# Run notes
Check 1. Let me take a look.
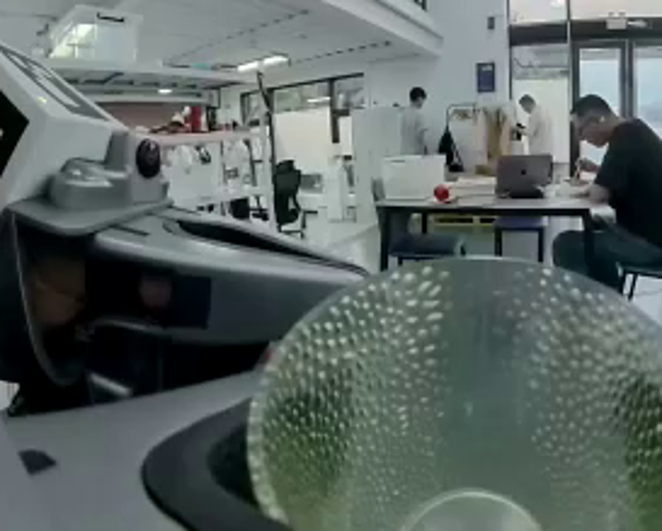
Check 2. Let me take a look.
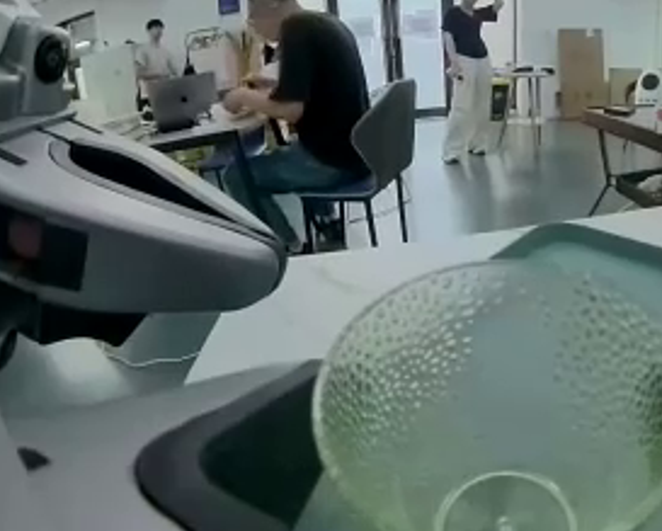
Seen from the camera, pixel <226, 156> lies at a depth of 2.38 meters.
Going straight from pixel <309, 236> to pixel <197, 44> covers 3.92 meters.
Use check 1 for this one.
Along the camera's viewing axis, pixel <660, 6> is 2.74 meters out.
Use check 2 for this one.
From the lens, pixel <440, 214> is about 2.19 meters away.
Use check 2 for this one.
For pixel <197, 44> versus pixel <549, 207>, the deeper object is pixel <197, 44>.
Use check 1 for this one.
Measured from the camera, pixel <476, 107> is 4.48 meters away.
